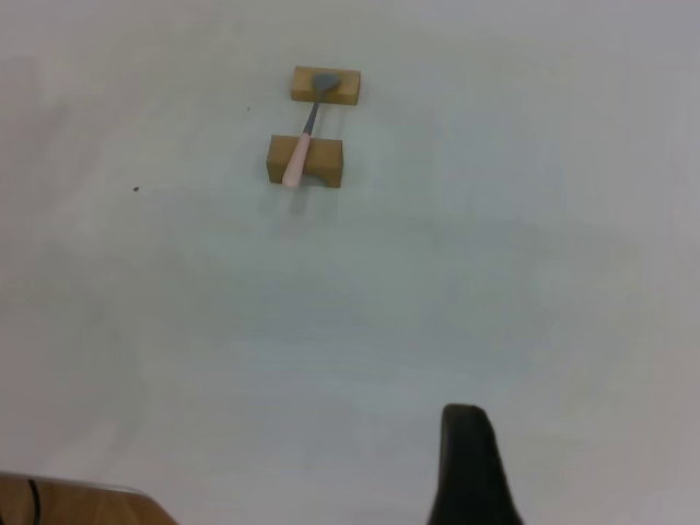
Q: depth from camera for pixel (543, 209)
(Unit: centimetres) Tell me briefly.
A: The distance between the lens and pixel (543, 209) is 55.8 centimetres.
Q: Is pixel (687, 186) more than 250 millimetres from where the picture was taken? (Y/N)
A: Y
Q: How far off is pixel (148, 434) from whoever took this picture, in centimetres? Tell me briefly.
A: Pixel (148, 434) appears at a camera distance of 46.9 centimetres.
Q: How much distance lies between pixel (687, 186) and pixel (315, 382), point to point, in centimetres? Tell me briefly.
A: As the crow flies, pixel (687, 186) to pixel (315, 382) is 35.6 centimetres.
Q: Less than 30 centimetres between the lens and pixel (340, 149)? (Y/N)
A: N
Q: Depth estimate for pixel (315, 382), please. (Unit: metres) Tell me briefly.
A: The z-distance from the camera to pixel (315, 382) is 0.487 metres.
